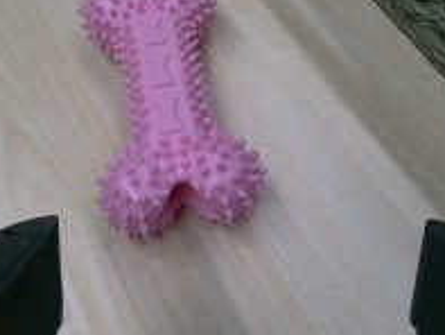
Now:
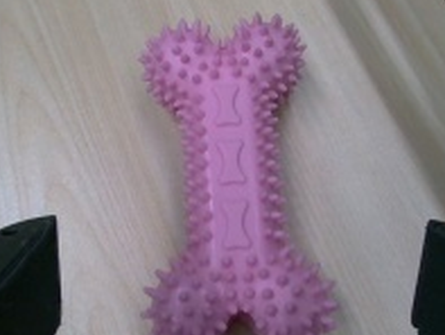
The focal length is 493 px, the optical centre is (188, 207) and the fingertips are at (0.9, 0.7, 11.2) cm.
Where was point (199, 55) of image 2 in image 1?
out of view
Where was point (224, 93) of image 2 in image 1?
[150, 22]
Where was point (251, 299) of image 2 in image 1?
[188, 169]
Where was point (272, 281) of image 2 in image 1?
[203, 151]
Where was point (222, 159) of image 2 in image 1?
[152, 69]
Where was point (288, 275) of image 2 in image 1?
[216, 145]
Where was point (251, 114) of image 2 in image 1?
[174, 35]
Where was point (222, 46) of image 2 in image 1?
out of view
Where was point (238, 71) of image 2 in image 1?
[160, 5]
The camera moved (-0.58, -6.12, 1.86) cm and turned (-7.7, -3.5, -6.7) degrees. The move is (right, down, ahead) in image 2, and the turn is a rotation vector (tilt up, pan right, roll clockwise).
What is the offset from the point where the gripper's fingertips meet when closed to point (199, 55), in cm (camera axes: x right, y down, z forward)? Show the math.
Same point in image 1: out of view, so can't triangulate
Depth by eye ≈ 17.1 cm
Right of the camera = (x − centre x) × depth ÷ focal length = (199 − 188) × 17.1 ÷ 493 = 0.4 cm
Down from the camera = (y − centre y) × depth ÷ focal length = (55 − 207) × 17.1 ÷ 493 = -5.3 cm
Offset = (right, down, depth) − fingertips = (0.4, -5.3, 17.1) − (0.9, 0.7, 11.2) = (-0.5, -6.0, 5.9) cm
Would closing now pinch that exact spot? no
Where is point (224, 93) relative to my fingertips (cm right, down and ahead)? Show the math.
Same point in image 1: (150, 22)
Lens distortion: small
Corrected for the turn = (150, 22) rotated by (7.7, 3.5, 6.7) degrees = (206, -59)
Disparity in y = -59 − 93 = -152 px
Pixels from centre = -59 − 207 = -266 px
Depth = (focal length × move down − pixels from centre × move ahead) ÷ disparity = (493 × (-6.12) − (-266) × 1.86) ÷ (-152) = (-3017.16 − (-494.76)) ÷ (-152) = -2522.4 ÷ (-152) = 16.6 cm
Right of the camera = (x − centre x) × depth ÷ focal length = (224 − 188) × 16.6 ÷ 493 = 1.2 cm
Down from the camera = (y − centre y) × depth ÷ focal length = (93 − 207) × 16.6 ÷ 493 = -3.8 cm
Offset = (right, down, depth) − fingertips = (1.2, -3.8, 16.6) − (0.9, 0.7, 11.2) = (0.3, -4.5, 5.4) cm
Would closing now pinch that exact spot? no
